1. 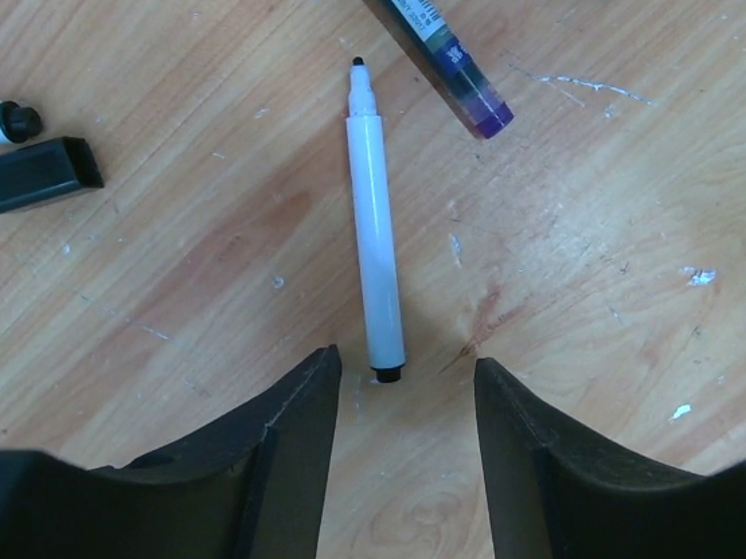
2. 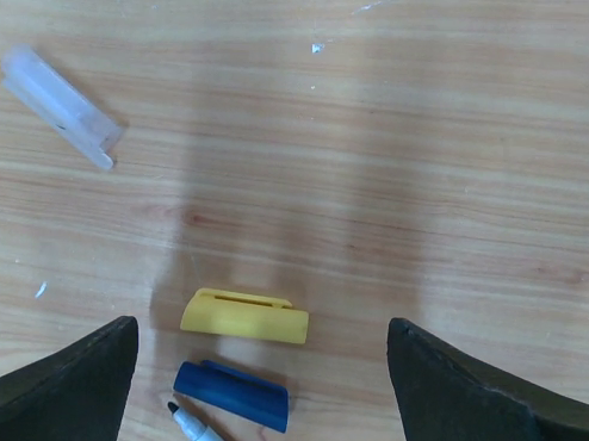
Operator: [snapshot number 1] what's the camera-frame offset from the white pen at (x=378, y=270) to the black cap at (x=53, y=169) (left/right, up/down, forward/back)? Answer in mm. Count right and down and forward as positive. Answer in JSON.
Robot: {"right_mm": -77, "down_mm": -23, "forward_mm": -18}
